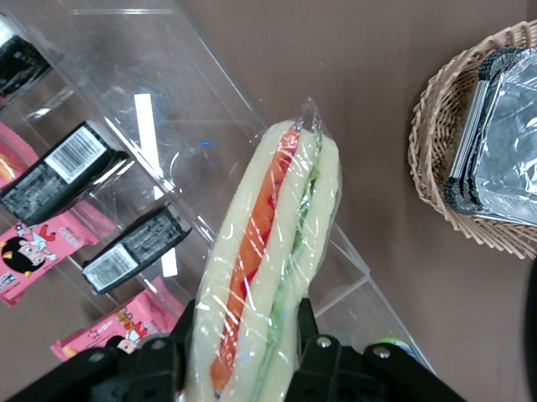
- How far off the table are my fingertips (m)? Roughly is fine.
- 0.22 meters
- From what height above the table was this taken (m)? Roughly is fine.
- 0.36 meters
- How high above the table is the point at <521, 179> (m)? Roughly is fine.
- 0.05 meters
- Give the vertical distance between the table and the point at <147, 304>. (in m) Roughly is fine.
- 0.06 meters
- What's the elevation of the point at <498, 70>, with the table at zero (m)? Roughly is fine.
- 0.07 meters
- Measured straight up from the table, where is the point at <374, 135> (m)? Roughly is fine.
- 0.00 meters
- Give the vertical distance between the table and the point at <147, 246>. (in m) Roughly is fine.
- 0.14 meters
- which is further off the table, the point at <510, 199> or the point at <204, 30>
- The point at <510, 199>
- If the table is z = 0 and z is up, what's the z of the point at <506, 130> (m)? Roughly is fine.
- 0.05 meters
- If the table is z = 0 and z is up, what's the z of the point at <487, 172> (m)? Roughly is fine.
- 0.05 meters
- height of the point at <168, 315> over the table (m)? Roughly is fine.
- 0.06 meters
